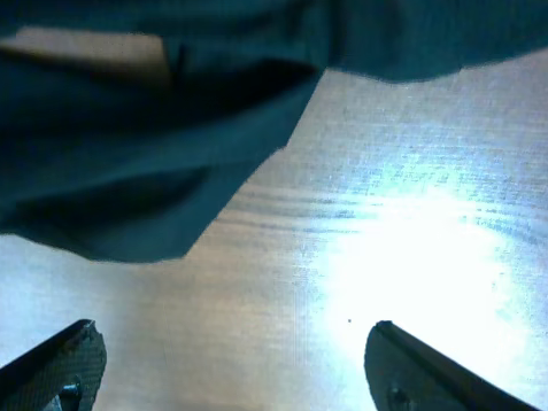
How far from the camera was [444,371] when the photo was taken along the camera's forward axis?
0.069 metres

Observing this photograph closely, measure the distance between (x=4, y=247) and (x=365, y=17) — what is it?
0.260 m

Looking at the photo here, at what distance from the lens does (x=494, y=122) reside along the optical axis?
200mm

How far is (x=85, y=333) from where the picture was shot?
0.268ft

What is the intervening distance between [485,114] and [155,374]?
292 millimetres

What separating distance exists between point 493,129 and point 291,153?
0.103 m

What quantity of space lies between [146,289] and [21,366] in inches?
7.85

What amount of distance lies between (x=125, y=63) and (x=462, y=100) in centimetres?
17.0

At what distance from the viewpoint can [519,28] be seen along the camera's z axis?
172 mm

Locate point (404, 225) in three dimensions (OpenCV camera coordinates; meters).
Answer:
(0.077, 0.012, 0.230)

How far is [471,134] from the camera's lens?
0.667ft

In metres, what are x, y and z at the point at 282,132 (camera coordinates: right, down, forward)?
(0.004, -0.038, 0.196)

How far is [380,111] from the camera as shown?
19.6cm

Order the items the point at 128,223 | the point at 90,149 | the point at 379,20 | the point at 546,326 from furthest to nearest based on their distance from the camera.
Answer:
the point at 546,326
the point at 128,223
the point at 90,149
the point at 379,20

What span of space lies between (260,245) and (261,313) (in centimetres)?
5.9

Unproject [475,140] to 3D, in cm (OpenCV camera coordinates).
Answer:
(10.4, -3.4, 20.5)

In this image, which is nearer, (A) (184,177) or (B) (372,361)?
(B) (372,361)

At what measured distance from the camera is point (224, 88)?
0.187m

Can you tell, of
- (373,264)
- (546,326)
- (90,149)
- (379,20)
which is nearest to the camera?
(379,20)

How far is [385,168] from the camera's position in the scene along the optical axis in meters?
0.212

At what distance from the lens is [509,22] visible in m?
0.171

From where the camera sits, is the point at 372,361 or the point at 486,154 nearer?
the point at 372,361

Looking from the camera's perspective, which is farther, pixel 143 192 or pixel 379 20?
pixel 143 192
